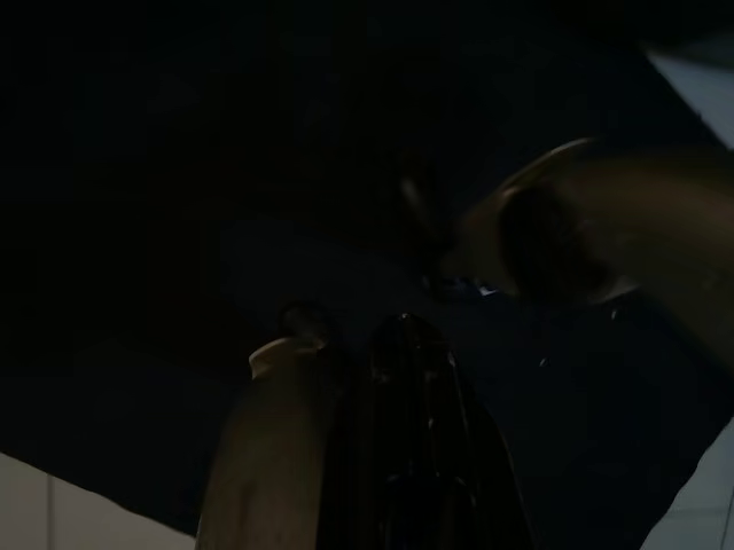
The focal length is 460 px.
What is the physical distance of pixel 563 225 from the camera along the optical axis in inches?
10.00

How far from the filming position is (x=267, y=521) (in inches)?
5.31

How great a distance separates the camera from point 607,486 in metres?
0.801

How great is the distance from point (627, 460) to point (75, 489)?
0.878m

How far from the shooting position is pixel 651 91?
78.3 cm

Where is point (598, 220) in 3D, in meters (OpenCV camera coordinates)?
(0.146, -0.035, 0.292)

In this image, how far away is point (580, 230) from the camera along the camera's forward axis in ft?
0.843

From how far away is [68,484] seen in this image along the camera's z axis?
606 mm

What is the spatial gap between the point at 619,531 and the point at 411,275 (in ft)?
2.048

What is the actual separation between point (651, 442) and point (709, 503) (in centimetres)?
18.7

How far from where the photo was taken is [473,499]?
6.7 cm

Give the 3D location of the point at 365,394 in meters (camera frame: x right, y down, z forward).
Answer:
(-0.001, 0.021, 0.081)

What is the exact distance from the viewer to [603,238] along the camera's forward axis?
0.287 meters

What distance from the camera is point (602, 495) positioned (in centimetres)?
80.1

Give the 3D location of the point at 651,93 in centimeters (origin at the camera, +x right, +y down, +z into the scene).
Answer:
(48.6, -31.3, 78.3)

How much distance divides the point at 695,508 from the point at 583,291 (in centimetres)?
87.1
